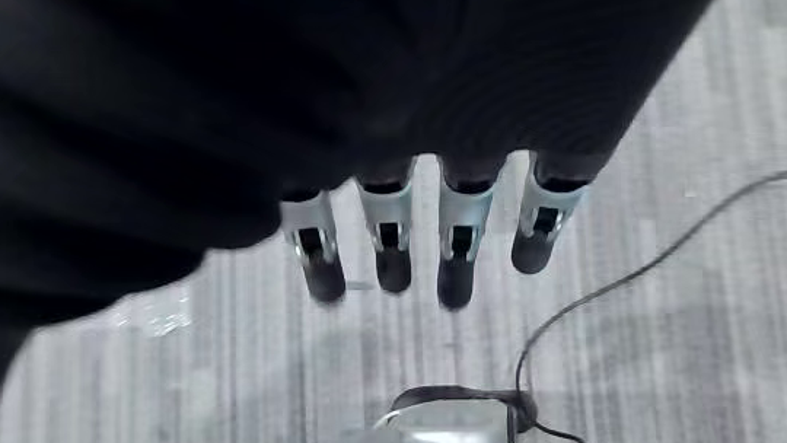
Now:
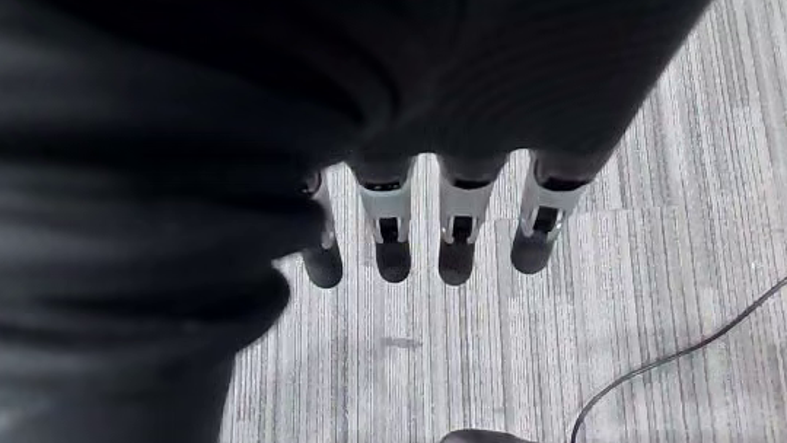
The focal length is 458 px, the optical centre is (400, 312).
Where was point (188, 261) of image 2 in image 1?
on the gripper
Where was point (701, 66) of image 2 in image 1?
hidden
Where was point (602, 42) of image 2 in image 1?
on the gripper
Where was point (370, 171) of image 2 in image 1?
on the gripper
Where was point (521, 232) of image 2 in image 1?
on the gripper
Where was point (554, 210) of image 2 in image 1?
on the gripper
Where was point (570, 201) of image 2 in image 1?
on the gripper
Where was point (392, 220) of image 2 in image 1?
on the gripper
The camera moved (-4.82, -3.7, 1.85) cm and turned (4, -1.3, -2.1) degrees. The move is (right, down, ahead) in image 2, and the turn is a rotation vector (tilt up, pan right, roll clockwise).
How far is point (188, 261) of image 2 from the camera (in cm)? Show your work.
Same point in image 1: it moves with the camera, so can't triangulate
Depth ≈ 5.2 cm
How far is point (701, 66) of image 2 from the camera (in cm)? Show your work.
Same point in image 1: hidden, so can't triangulate
Depth ≈ 61.8 cm
